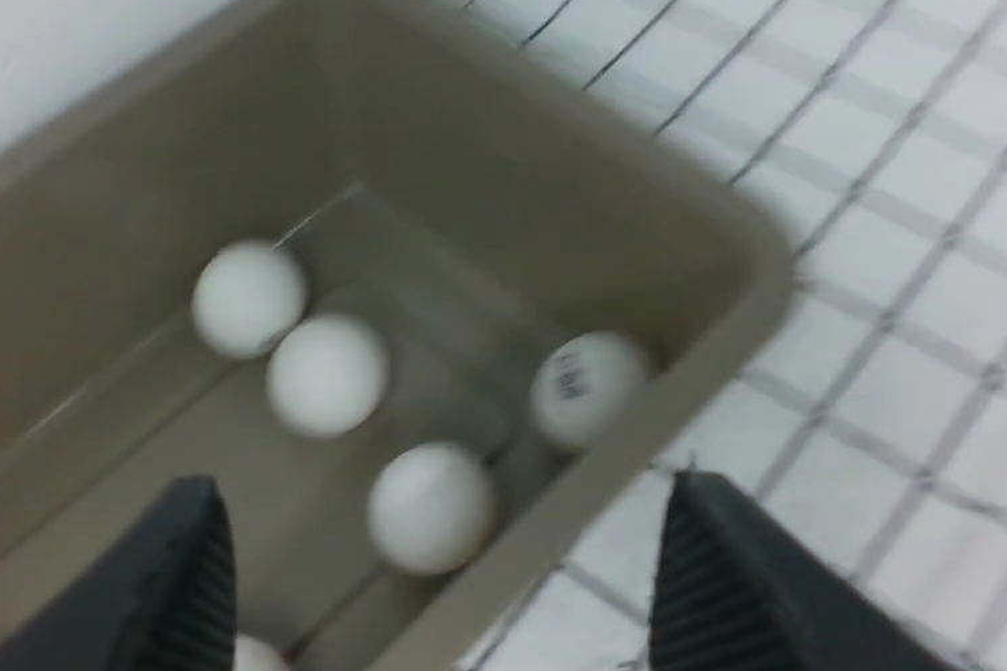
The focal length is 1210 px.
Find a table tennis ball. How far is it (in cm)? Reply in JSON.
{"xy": [430, 498], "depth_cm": 36.3}
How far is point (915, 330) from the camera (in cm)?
41.4
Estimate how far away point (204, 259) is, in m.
0.44
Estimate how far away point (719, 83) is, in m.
0.49
